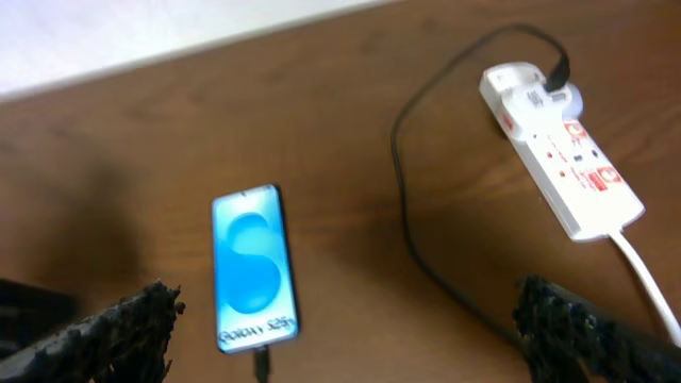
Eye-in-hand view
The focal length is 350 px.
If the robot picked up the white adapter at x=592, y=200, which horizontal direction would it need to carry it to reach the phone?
left
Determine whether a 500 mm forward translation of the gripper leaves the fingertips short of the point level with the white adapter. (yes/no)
No
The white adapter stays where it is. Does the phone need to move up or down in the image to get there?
up
